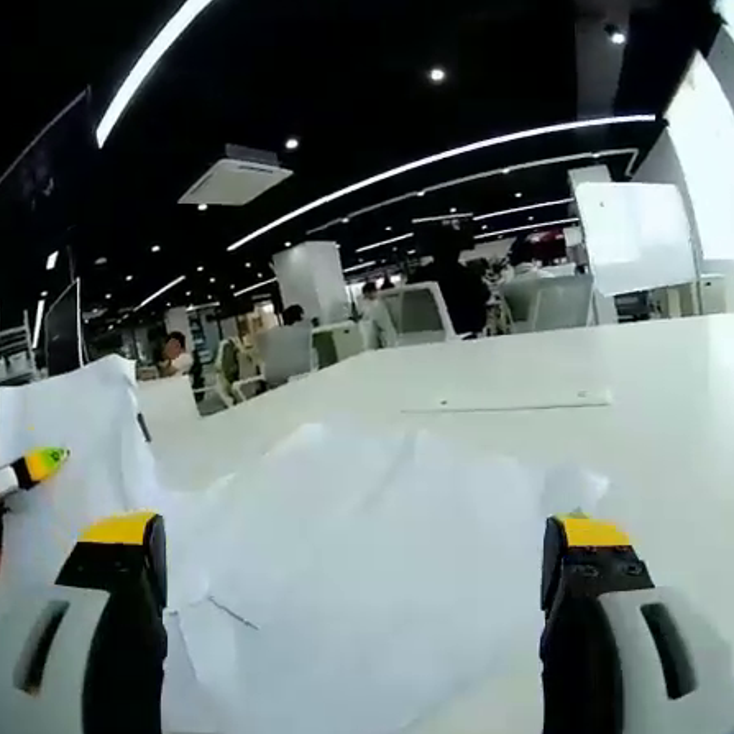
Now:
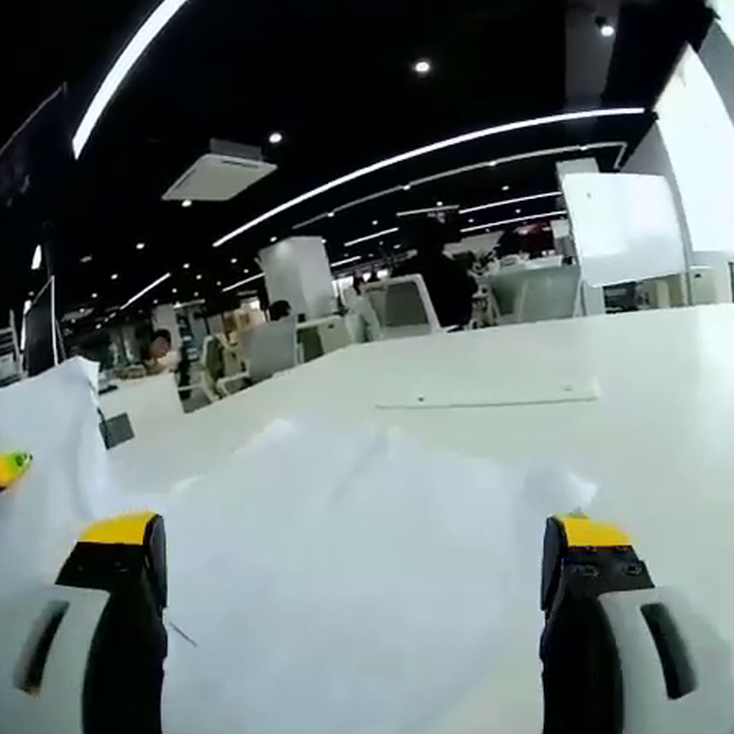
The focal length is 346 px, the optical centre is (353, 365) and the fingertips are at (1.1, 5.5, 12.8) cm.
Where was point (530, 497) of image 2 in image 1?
[548, 496]
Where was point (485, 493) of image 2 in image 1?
[510, 490]
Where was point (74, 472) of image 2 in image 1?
[117, 468]
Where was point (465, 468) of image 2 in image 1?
[490, 467]
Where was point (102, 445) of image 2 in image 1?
[143, 442]
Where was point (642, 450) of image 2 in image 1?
[651, 452]
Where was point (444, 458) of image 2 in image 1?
[470, 458]
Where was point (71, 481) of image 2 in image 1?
[114, 477]
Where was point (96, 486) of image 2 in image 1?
[141, 482]
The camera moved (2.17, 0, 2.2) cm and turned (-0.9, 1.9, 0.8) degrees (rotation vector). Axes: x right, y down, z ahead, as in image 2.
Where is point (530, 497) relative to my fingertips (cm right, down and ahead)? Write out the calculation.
Same point in image 1: (548, 496)
Lens distortion: too large to triangulate
Depth ≈ 20.5 cm
Right of the camera ≈ 12.2 cm
Down from the camera ≈ 9.2 cm
From the fingertips = (right, down, depth) − fingertips = (12.2, 9.2, 20.5) − (1.1, 5.5, 12.8) = (11.1, 3.7, 7.7) cm
Would the fingertips close on that exact spot? no
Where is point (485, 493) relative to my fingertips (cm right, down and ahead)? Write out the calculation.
Same point in image 1: (510, 490)
Lens distortion: too large to triangulate
Depth ≈ 22.7 cm
Right of the camera ≈ 9.6 cm
Down from the camera ≈ 9.3 cm
From the fingertips = (right, down, depth) − fingertips = (9.6, 9.3, 22.7) − (1.1, 5.5, 12.8) = (8.5, 3.8, 9.9) cm
Would the fingertips close on that exact spot? no
